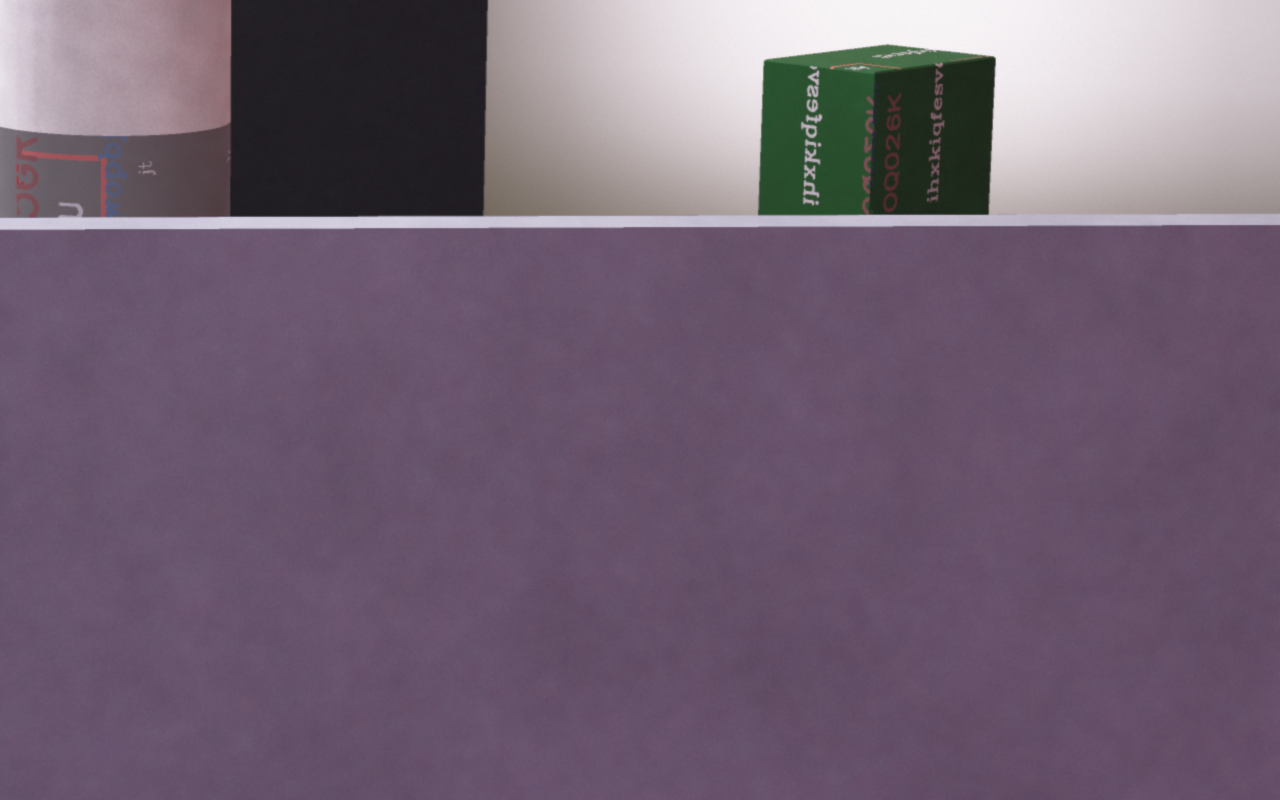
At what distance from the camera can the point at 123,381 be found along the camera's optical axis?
3.489ft

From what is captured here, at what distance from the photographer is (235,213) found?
3.082 metres

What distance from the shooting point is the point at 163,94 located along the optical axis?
1340 mm

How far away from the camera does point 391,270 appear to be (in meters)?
1.072

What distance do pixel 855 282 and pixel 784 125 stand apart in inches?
21.36

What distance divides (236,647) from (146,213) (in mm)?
299

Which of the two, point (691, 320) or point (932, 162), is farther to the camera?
point (932, 162)

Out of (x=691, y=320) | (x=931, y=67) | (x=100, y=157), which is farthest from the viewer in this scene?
(x=931, y=67)

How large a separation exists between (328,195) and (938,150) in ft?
4.907

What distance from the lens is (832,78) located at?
1.615 m

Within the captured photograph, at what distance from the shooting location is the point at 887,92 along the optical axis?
1611 mm

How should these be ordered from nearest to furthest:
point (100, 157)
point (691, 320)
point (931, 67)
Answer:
point (691, 320) → point (100, 157) → point (931, 67)

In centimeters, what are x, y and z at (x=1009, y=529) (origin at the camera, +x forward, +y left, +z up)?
(112.3, -10.8, -3.8)

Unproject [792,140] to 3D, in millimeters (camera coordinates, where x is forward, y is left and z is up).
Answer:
(1633, -65, 111)

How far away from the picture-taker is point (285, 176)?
3.083 m

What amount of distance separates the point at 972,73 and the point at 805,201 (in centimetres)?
9.6

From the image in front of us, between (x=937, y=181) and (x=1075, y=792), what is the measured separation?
0.548m

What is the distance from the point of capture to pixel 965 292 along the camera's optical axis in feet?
3.628

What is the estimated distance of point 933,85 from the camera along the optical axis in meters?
1.637

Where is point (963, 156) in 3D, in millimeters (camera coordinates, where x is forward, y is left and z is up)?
(1664, -140, 106)

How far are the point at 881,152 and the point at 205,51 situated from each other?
0.367m

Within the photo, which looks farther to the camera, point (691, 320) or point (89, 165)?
point (89, 165)
